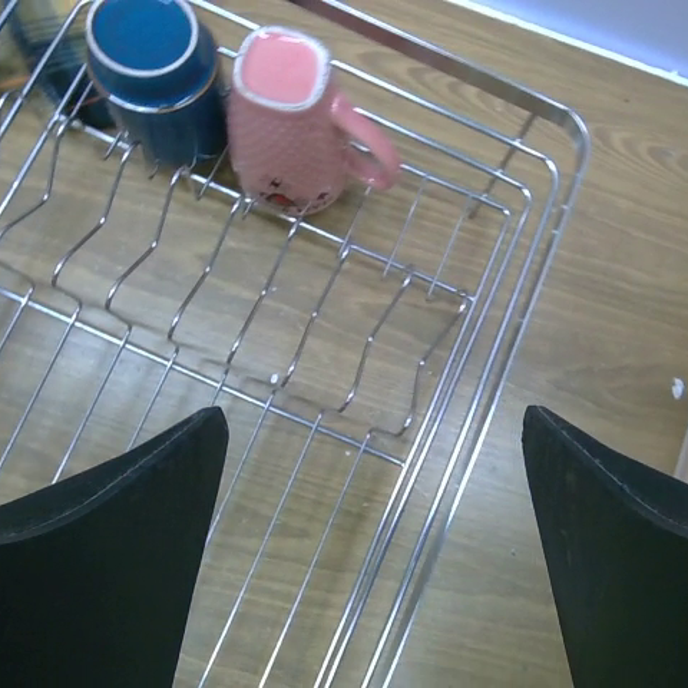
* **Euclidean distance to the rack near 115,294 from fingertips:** 0.269 metres
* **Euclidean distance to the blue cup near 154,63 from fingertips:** 0.219 metres
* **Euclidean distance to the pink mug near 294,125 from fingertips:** 0.175 metres
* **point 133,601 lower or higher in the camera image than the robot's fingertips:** lower
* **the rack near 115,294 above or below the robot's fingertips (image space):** above
